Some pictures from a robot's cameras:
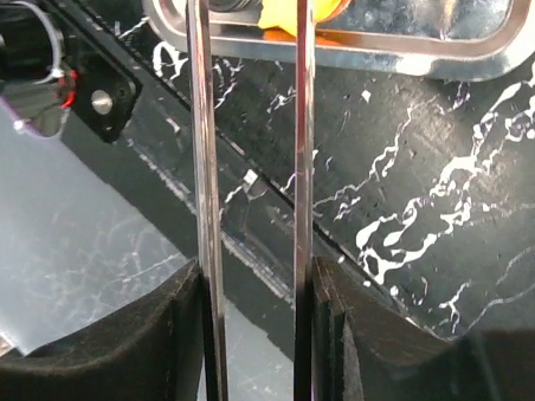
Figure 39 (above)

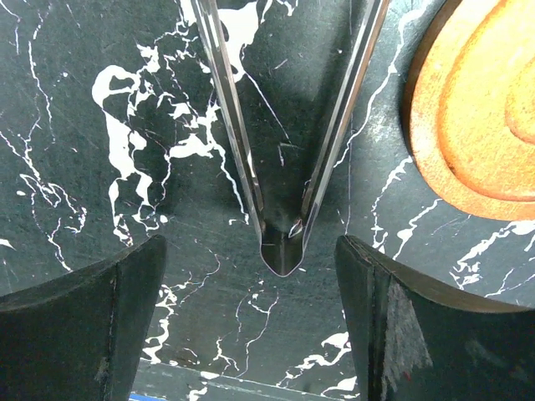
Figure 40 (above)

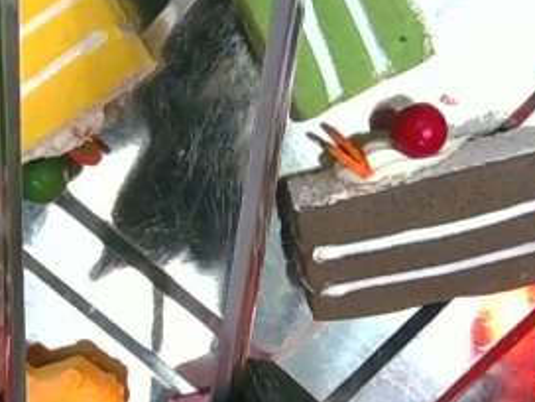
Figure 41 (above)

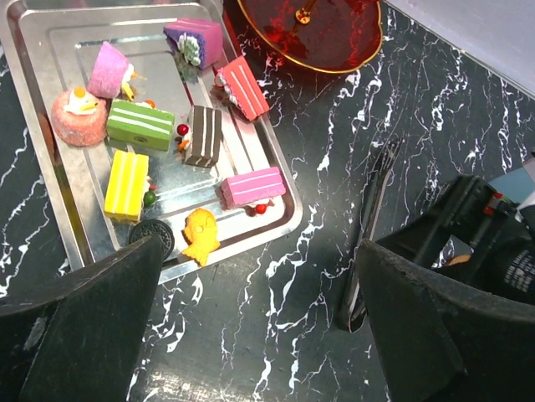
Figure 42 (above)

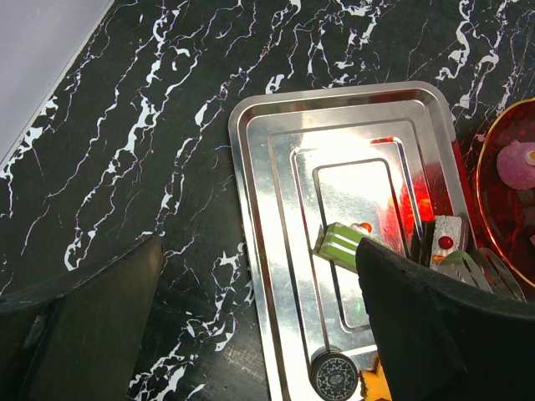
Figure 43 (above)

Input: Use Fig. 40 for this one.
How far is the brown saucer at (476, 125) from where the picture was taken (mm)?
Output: 122
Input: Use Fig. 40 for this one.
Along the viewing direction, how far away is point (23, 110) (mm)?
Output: 138
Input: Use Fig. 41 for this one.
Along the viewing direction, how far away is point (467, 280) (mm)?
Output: 196
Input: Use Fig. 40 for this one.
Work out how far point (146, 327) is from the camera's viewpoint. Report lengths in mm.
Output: 125
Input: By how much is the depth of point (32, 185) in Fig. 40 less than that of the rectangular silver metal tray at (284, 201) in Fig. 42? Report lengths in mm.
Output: 249
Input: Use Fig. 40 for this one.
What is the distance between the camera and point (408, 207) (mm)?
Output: 156
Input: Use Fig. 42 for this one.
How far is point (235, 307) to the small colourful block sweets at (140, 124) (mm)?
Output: 219
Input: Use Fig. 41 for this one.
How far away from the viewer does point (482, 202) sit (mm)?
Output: 191
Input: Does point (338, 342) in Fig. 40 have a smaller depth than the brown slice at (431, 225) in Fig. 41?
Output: no
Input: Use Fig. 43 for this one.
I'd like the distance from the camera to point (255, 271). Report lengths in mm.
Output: 331
